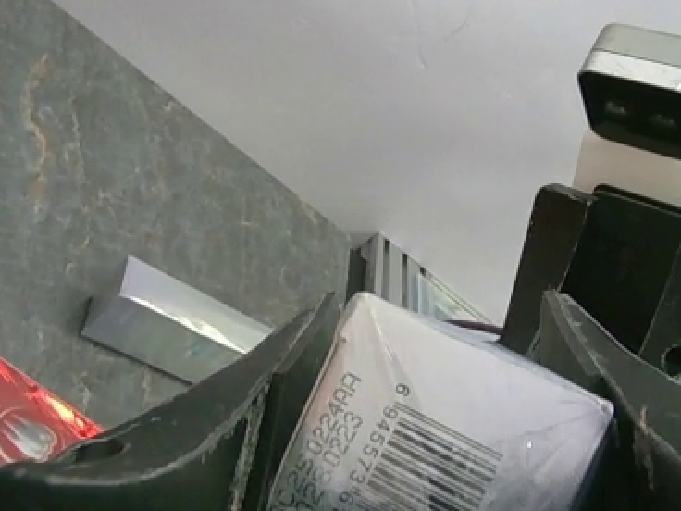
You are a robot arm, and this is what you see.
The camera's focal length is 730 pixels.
depth to the spot at pixel 417,121: 0.774 m
estimated 3D distance, the spot at pixel 417,121 to the spot at pixel 156,430: 0.712 m
depth at the spot at pixel 219,115: 0.755 m
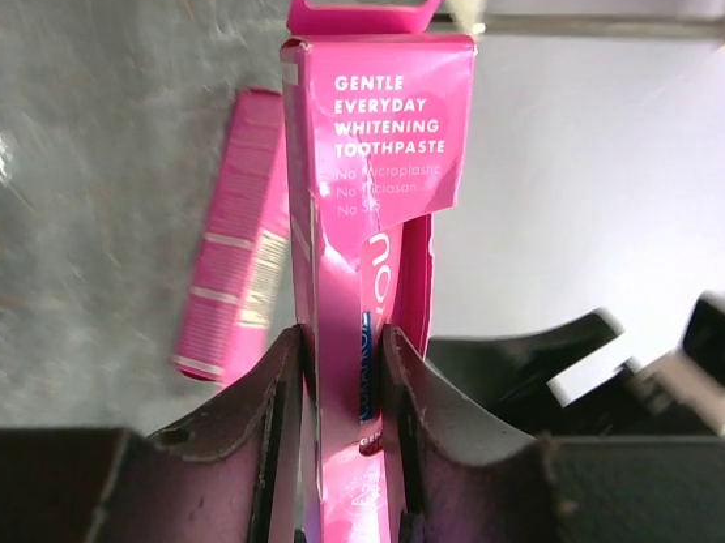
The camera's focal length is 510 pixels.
depth to the spot at pixel 563,337: 0.313 m
estimated 3D distance, the spot at pixel 561,180 to the spot at pixel 271,530: 0.703 m
depth at the spot at pixel 192,427: 0.078 m
